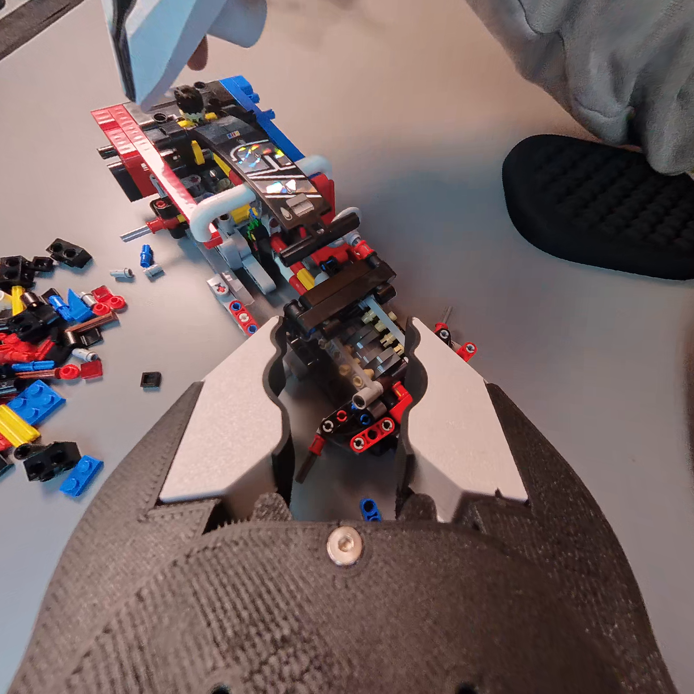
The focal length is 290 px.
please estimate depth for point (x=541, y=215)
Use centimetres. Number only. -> 22.1
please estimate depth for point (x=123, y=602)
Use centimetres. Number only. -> 4.4
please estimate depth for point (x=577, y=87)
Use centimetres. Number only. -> 20.2
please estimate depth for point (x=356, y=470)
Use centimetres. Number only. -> 15.5
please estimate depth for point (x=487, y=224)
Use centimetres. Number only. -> 23.3
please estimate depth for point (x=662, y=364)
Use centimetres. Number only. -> 20.8
